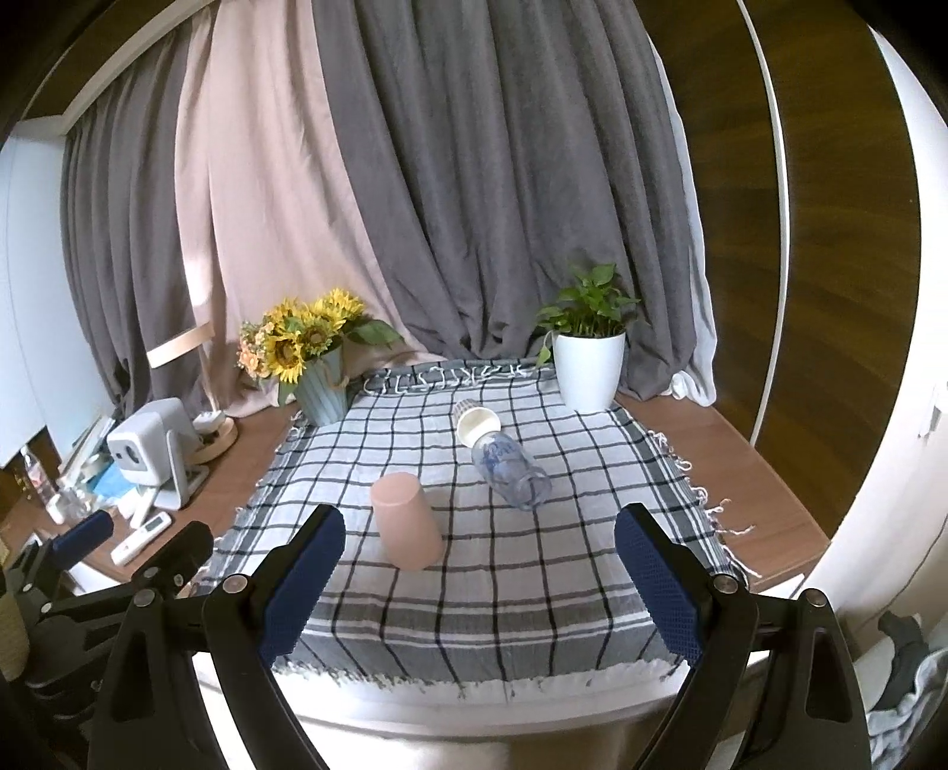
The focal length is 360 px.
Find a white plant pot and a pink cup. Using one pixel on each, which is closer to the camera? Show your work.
White plant pot: pixel (587, 365), depth ≈ 61.8 cm
Pink cup: pixel (406, 522), depth ≈ 36.8 cm
Depths: 36.8 < 61.8
Closer: pink cup
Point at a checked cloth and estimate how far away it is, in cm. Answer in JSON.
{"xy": [528, 594], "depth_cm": 35.1}
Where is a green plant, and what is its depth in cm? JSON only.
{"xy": [593, 308], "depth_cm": 56.9}
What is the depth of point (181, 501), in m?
0.493
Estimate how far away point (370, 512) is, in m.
0.493
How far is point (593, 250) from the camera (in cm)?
63.8
